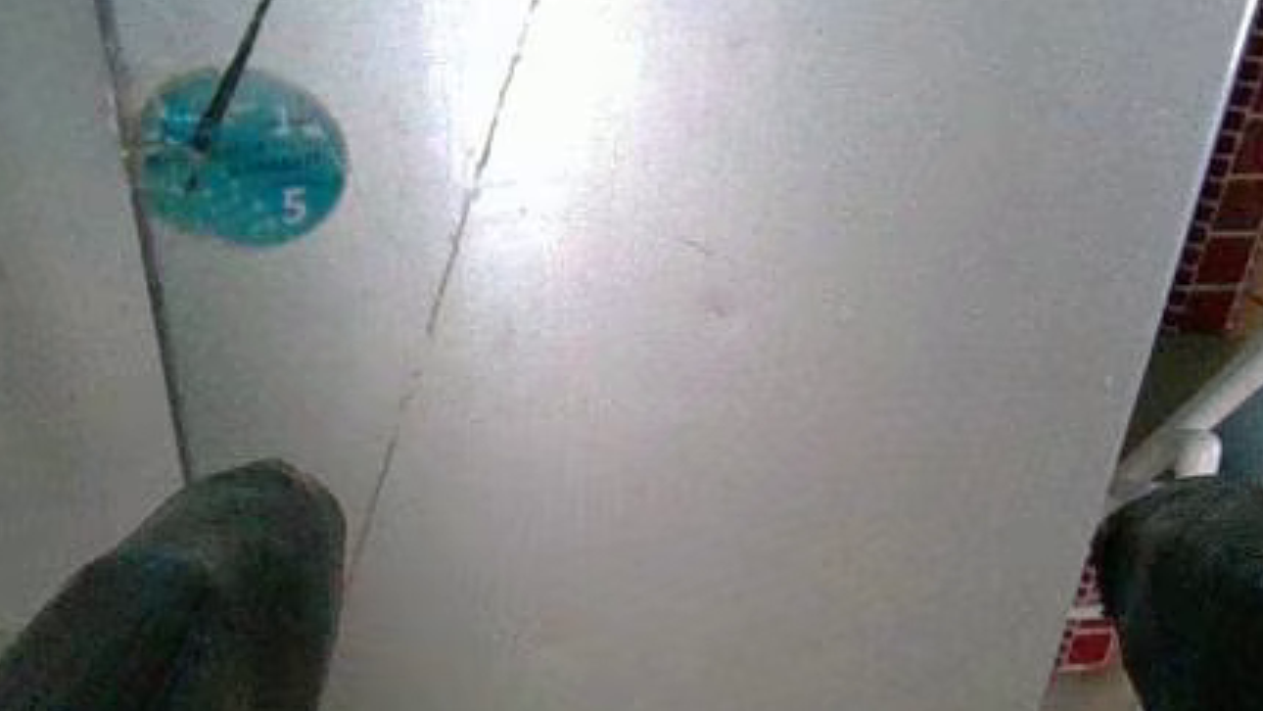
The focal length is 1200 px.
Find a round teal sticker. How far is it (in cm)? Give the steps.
Position in the image: (245, 157)
Opposite edges: (142, 158), (348, 158)
Size in pixels = 348 − 142 = 206 px
Physical size ≈ 7.7 cm
Distance = focal length × physical size ÷ size in pixels = 1200 × 7.7 ÷ 206 = 44.9 cm
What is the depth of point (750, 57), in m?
0.471
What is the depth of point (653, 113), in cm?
47.7
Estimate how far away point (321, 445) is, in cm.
53.4
